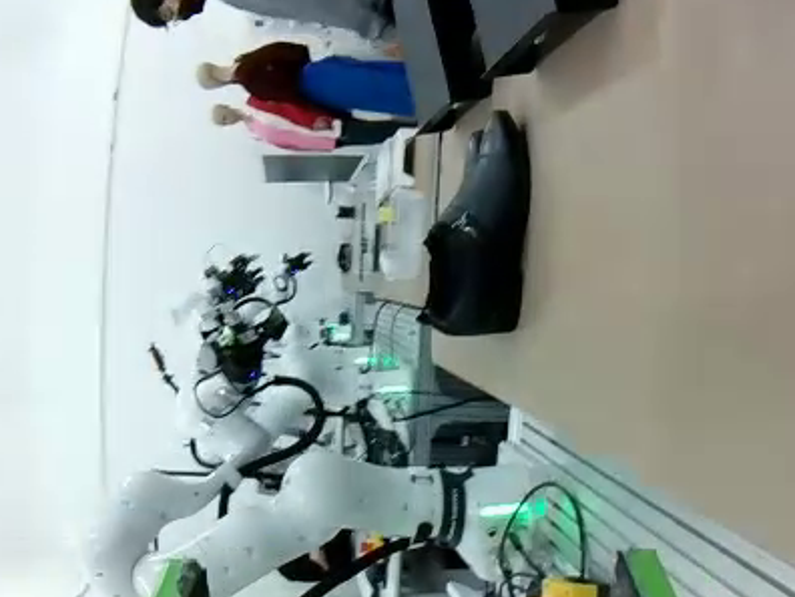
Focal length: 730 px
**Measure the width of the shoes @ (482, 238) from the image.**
10 cm

